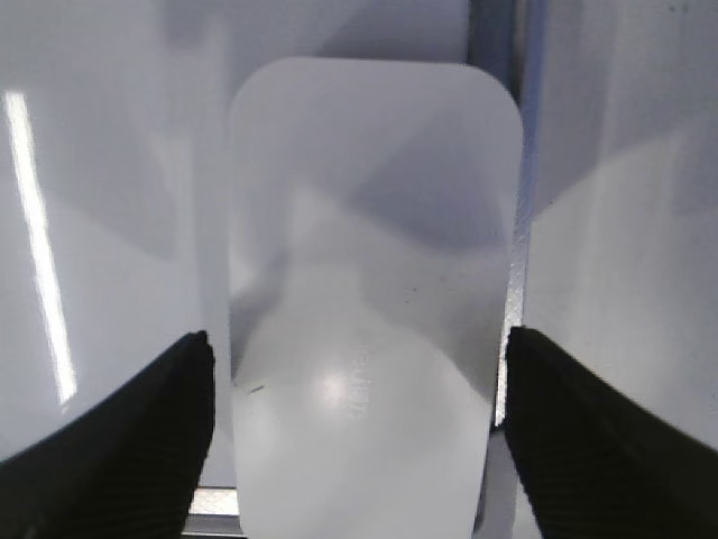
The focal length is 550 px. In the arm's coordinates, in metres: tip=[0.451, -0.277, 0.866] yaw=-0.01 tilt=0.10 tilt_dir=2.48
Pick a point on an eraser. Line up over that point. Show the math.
Eraser: at (370, 225)
Spot straight below the gripper: (359, 336)
Gap right in the picture: about 0.002 m
Gap up in the picture: about 0.028 m
Picture right, in the arm's axes = (cos(yaw), sin(yaw)) = (cos(-0.01), sin(-0.01)) = (1.000, -0.010)
Picture up, in the arm's axes = (-sin(yaw), cos(yaw)) = (0.010, 1.000)
Move = gap right * picture right + gap up * picture up = 0.002 * (1.000, -0.010) + 0.028 * (0.010, 1.000) = (0.002, 0.028) m
New position = tip + move = (0.451, -0.277) + (0.002, 0.028) = (0.453, -0.249) m
Length of the move = sqrt(0.002^2 + 0.028^2) = 0.028 m
Lined up already (within 0.02 m)? 0.028 >= 0.02, so no
